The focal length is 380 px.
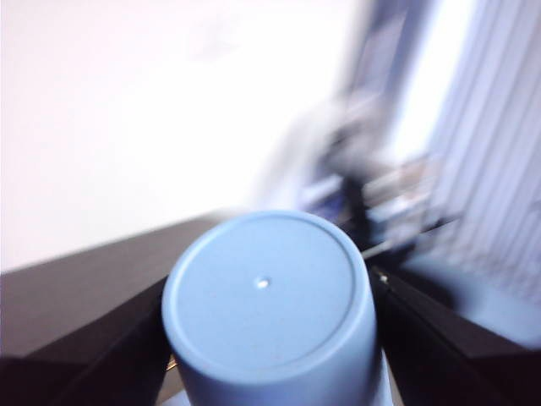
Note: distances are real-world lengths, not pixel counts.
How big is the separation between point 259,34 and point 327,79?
0.41m

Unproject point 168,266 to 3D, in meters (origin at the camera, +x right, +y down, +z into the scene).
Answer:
(-0.238, 0.140, 0.846)

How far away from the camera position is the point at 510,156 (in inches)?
75.91

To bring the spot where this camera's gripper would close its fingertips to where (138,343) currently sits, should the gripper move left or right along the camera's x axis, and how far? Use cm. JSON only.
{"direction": "left", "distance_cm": 3.4}

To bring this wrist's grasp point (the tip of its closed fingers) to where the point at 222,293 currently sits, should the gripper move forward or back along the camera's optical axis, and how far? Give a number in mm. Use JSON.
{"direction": "back", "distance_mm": 33}

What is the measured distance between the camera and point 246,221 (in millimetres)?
118

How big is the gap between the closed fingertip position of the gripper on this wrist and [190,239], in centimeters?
86.9

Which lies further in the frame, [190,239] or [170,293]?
[190,239]

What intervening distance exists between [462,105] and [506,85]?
214 millimetres

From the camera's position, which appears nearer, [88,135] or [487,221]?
[88,135]

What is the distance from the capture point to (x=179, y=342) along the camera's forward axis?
0.300 ft

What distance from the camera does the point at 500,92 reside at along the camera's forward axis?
191.3 cm

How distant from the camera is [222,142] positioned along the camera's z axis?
3.339 ft

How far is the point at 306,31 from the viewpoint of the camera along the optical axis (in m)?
1.07

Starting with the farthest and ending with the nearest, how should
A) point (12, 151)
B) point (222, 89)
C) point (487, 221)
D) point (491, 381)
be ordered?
point (487, 221) → point (222, 89) → point (12, 151) → point (491, 381)

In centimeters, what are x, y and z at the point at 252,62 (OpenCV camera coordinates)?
(-6.1, -35.3, 95.9)

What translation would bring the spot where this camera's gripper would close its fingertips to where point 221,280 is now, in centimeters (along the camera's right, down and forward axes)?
(-1.5, -0.6, -3.0)

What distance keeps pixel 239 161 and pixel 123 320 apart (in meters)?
1.04

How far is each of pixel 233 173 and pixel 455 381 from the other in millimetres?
1068

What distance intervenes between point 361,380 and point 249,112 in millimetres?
996

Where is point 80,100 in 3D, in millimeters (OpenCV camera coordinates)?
(-340, -179, 669)

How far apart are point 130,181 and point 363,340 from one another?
82.6 cm

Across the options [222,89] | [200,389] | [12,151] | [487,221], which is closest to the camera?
[200,389]

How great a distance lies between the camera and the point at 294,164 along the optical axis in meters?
1.39

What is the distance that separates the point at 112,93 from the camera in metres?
0.71

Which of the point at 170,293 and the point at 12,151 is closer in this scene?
the point at 170,293

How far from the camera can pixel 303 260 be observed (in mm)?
105
